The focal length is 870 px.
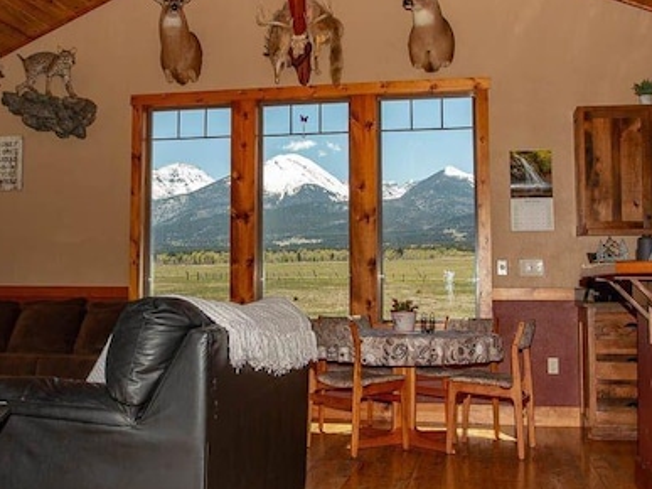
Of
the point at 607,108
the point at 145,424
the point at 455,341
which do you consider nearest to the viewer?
the point at 145,424

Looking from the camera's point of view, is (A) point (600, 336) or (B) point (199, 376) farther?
(A) point (600, 336)

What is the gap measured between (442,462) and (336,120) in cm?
305

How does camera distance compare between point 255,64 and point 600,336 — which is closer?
point 600,336

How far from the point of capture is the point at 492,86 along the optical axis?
6845 millimetres

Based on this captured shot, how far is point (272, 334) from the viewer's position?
3.39 meters

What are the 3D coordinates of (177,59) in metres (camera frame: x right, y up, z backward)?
(-1.22, 1.51, -7.06)

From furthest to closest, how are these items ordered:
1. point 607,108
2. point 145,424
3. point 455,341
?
point 607,108 > point 455,341 > point 145,424

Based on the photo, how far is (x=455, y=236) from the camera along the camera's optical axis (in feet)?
22.9

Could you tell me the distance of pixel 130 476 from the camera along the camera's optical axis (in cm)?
273

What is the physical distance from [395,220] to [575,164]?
1425mm

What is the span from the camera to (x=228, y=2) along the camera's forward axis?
7.27 meters

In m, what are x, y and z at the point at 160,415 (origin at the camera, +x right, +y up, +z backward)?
(-0.52, -0.54, -2.73)

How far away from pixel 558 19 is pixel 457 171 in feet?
4.53

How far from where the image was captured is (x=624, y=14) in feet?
22.0

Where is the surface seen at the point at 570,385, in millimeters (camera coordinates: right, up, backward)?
(1807, -1041, -6689)

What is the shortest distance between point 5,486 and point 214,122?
4912 mm

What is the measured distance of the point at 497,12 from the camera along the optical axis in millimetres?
6855

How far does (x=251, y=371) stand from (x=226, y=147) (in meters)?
4.32

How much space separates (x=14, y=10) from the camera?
6.96 meters

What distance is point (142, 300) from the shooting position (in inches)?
111

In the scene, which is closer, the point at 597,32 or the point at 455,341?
the point at 455,341

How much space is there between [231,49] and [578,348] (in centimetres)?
362
